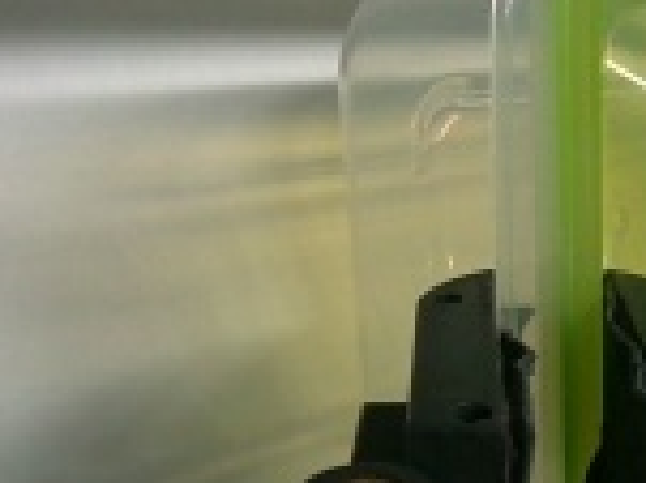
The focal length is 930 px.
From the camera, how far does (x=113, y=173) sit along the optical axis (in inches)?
6.32

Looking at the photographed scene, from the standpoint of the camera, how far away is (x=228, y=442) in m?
0.142

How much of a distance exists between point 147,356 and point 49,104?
4.7 centimetres

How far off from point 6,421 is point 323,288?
58 mm

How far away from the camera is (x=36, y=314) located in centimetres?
14.0

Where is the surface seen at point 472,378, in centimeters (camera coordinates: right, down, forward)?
(1.4, 1.2, 8.3)

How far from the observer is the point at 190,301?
15.3 cm

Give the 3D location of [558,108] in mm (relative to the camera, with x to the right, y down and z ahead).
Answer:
(23, -13, 90)

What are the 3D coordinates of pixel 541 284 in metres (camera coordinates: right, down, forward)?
(0.022, 0.004, 0.093)

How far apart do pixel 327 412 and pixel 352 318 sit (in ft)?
0.063

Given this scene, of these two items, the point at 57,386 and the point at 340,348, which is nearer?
the point at 57,386

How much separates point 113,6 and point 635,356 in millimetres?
129

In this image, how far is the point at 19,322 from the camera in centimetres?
13.9

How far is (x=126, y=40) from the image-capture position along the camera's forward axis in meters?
0.179

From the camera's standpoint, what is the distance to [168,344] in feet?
0.481

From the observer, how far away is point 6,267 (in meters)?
0.143

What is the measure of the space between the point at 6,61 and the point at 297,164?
51 mm

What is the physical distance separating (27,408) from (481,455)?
0.079 m

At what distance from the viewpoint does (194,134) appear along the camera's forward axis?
0.173 meters
